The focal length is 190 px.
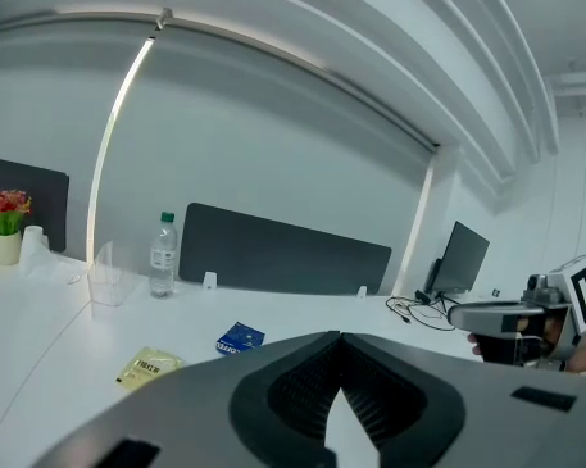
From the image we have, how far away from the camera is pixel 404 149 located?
1.019m

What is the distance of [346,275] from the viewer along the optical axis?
73.9cm

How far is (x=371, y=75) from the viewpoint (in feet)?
2.460

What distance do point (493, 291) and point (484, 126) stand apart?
1.326 metres

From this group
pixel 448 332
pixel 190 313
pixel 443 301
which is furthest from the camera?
pixel 443 301

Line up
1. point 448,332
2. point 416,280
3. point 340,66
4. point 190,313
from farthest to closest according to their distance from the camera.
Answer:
point 416,280 > point 340,66 > point 448,332 > point 190,313

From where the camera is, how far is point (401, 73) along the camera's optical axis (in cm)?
70.1

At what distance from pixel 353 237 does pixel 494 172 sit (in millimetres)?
1531

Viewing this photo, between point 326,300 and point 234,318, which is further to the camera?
point 326,300

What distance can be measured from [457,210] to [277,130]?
120.6 centimetres

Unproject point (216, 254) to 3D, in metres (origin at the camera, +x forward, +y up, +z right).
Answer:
(0.584, -0.060, -0.232)

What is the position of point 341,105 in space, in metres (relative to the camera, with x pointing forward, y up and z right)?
(0.876, 0.666, 0.222)

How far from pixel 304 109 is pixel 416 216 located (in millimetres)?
969

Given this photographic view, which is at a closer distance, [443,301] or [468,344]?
[468,344]

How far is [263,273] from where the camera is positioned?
2.096 ft

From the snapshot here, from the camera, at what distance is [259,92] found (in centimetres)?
77.7

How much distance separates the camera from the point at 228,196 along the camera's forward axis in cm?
83.6

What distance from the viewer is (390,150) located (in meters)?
0.995

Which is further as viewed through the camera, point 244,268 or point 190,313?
point 244,268

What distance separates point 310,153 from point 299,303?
66.9 cm

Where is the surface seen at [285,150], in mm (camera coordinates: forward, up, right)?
(856, 377, -44)

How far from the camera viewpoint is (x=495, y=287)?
1121mm

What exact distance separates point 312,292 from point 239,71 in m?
1.000
